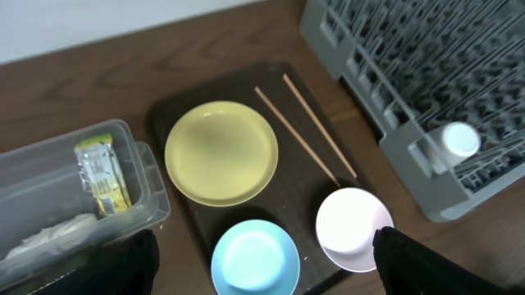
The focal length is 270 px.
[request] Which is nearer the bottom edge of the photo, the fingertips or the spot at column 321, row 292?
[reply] The spot at column 321, row 292.
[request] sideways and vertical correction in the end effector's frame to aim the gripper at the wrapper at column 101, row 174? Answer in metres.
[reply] Left: 0.219 m, down: 0.116 m.
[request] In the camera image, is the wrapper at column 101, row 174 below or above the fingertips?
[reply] Above.
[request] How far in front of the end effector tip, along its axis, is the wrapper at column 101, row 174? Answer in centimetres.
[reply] Approx. 23.3 cm.
